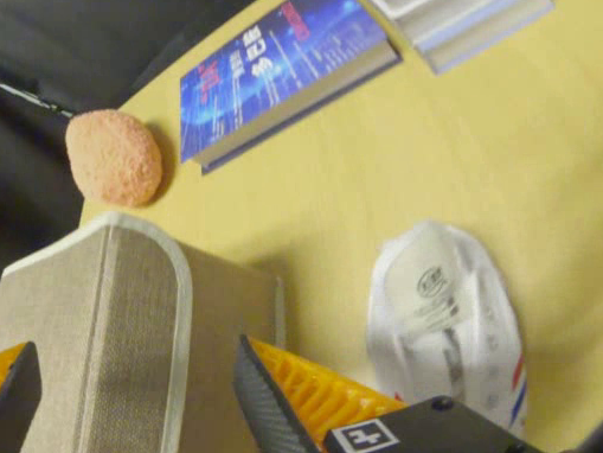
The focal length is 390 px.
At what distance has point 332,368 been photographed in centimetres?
28.5

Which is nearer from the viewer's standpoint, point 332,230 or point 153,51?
point 332,230

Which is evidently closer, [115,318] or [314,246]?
[115,318]

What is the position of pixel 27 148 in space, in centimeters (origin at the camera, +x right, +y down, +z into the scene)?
(-57.0, -19.1, 65.9)

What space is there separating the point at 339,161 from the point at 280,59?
0.497 ft

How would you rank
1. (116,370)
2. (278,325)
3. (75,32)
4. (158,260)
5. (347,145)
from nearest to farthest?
(116,370), (158,260), (278,325), (347,145), (75,32)

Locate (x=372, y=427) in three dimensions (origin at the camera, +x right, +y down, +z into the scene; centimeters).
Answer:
(2.3, 5.5, 8.4)

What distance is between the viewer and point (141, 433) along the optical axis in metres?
0.16

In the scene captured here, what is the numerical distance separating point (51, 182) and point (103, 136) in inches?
14.31

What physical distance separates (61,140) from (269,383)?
0.87 m

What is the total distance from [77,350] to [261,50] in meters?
0.41

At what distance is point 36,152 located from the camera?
675 mm

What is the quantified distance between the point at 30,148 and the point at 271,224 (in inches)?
25.35

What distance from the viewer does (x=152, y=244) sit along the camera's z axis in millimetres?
199

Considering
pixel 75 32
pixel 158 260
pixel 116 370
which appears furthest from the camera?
pixel 75 32

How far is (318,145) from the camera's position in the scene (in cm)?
36.8

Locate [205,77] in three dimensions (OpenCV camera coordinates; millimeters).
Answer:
(-115, -225, 468)

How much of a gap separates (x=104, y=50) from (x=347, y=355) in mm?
768

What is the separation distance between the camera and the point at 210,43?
1.838ft

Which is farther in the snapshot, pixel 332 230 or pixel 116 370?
pixel 332 230

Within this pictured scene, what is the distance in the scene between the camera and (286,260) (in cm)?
34.6

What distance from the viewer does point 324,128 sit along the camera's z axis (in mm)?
371

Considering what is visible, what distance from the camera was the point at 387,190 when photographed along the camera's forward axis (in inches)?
12.29
